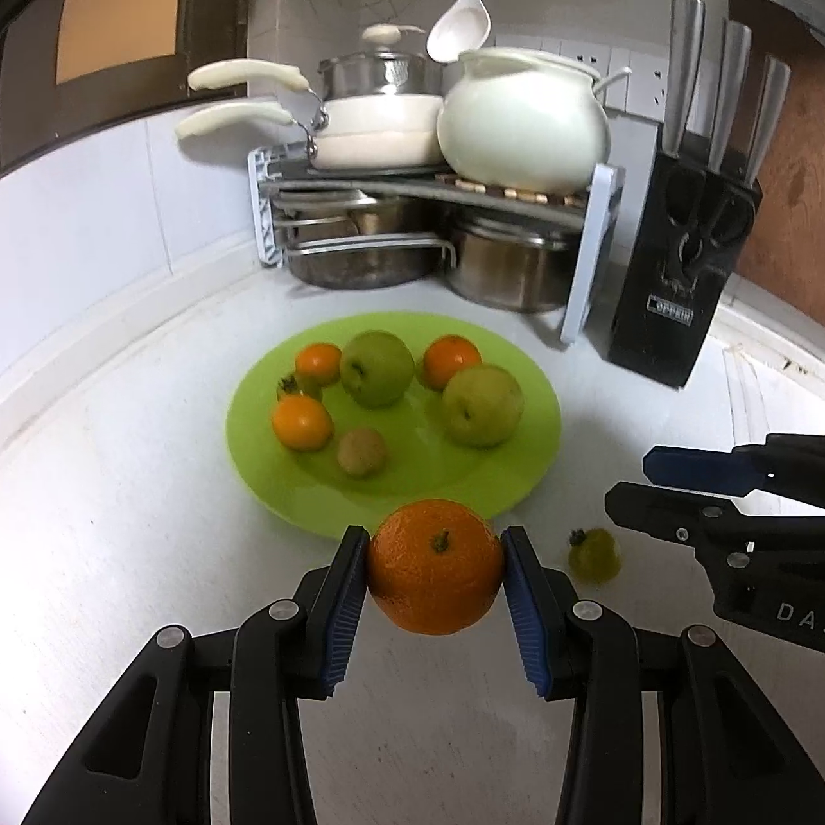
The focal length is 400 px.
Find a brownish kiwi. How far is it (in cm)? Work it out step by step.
Position in the image: (363, 451)
Opposite edges: (337, 461), (386, 443)
Span in pixels = √((386 − 337)² + (461 − 443)²) = 52 px
True span ≈ 2.9 cm
Distance from the camera = focal length × true span / span in pixels = 400 × 2.9 / 52 = 22.3 cm
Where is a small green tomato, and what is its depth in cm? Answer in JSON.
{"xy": [292, 386], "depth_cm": 24.4}
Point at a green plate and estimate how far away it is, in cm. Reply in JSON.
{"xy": [523, 463], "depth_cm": 22.5}
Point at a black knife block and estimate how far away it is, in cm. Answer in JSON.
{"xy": [677, 270], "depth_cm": 25.9}
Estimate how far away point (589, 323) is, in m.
0.39
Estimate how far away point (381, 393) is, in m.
0.25
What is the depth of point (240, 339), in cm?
34.3
